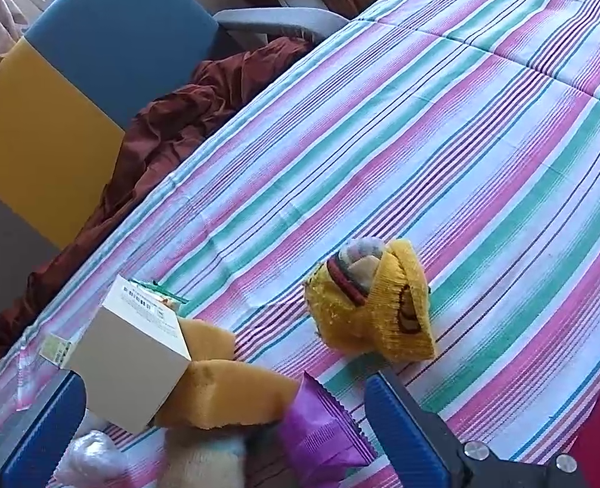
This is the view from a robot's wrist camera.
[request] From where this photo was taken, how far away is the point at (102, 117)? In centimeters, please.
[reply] Approx. 78.6 centimeters.
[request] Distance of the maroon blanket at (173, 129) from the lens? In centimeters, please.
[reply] Approx. 57.3 centimeters.
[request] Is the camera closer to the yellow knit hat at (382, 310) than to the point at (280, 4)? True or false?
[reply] True.
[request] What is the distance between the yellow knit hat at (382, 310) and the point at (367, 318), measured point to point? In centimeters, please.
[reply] Approx. 0.8 centimeters.
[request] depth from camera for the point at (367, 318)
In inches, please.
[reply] Approx. 6.9 inches.
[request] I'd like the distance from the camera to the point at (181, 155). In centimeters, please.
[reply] Approx. 54.2 centimeters.
